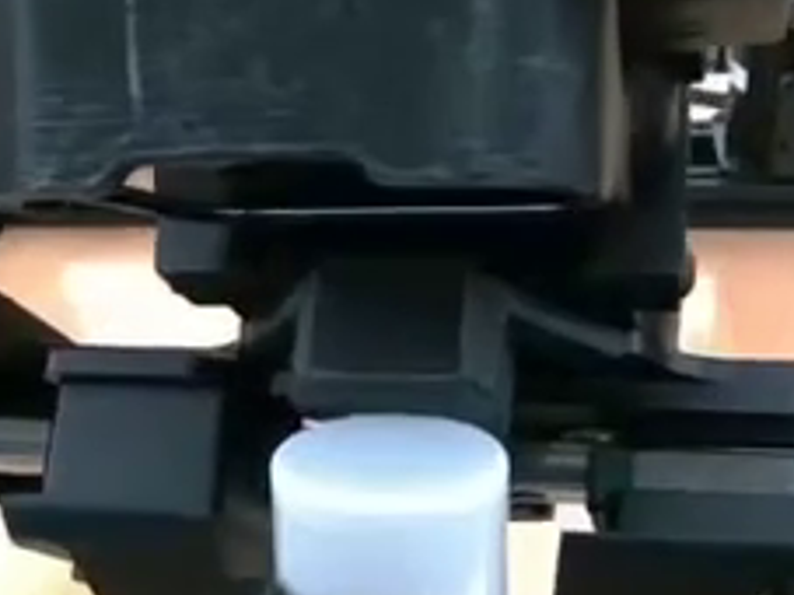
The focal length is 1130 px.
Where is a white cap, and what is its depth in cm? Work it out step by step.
Position in the image: (386, 477)
Edges: (278, 556), (505, 556)
Apparent span = 505 - 278 = 227 px
True span ≈ 2.1 cm
Distance from the camera = focal length · true span / apparent span = 1130 · 2.1 / 227 = 10.5 cm
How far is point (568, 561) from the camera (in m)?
0.114
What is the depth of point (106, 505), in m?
0.128
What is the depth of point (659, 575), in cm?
11.2
